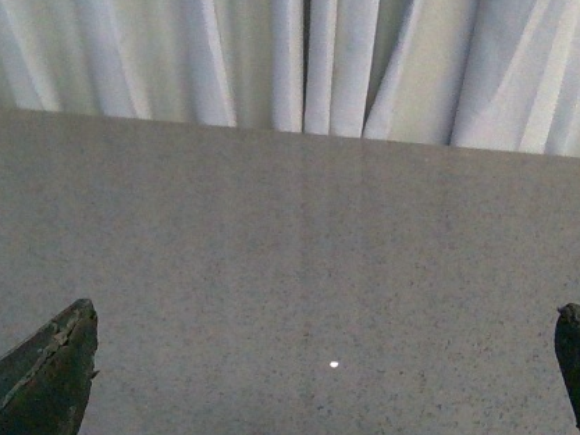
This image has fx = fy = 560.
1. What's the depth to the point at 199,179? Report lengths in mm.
About 596 millimeters from the camera.
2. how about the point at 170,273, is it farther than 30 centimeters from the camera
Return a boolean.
True
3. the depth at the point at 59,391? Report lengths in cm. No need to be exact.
Somewhere near 8 centimeters.
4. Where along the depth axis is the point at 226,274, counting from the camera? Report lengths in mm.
That's 466 millimeters.
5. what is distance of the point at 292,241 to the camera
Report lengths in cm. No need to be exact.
Close to 50 centimeters.
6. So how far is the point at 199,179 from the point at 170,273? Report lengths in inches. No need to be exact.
approx 6 inches
